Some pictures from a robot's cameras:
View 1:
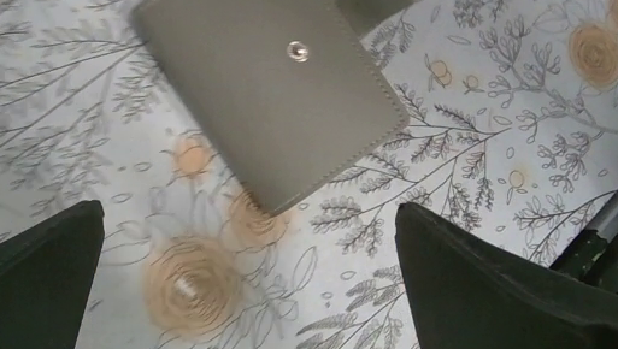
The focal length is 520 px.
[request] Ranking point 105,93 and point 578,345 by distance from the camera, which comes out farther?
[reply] point 105,93
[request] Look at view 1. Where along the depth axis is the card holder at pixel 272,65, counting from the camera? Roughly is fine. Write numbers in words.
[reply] twenty-one centimetres
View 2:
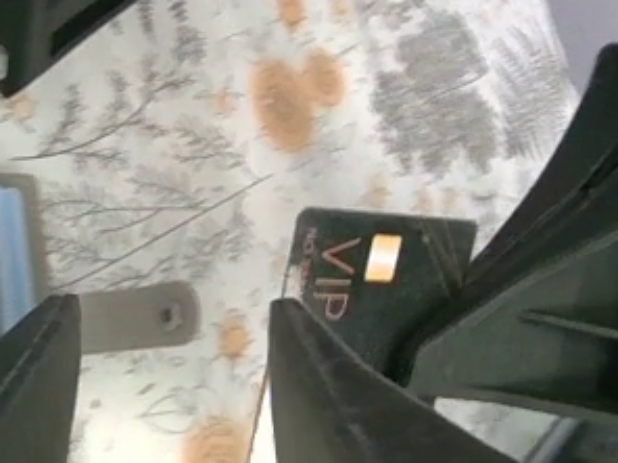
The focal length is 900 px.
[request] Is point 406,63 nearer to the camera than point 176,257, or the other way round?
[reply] point 176,257
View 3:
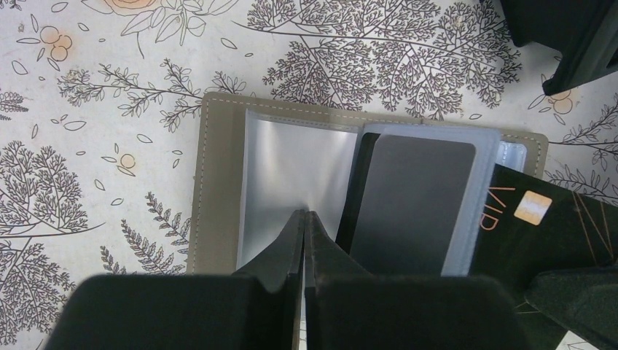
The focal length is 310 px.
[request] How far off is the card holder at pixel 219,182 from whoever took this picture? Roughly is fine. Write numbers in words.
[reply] fifteen centimetres
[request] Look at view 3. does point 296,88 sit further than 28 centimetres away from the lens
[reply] no
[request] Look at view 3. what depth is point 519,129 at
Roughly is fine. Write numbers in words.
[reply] fifteen centimetres
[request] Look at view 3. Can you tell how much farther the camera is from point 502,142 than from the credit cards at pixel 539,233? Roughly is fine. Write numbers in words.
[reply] three centimetres
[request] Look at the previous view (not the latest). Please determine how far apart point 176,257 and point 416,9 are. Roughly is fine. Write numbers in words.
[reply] twenty-seven centimetres
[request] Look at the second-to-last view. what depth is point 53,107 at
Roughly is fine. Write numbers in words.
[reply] thirty-one centimetres
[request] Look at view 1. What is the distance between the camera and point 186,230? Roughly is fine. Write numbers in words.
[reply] twenty-one centimetres
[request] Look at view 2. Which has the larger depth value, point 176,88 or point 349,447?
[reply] point 176,88
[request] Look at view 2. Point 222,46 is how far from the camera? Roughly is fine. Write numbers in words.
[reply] forty centimetres
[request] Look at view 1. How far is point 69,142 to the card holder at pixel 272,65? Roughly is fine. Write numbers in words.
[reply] nine centimetres
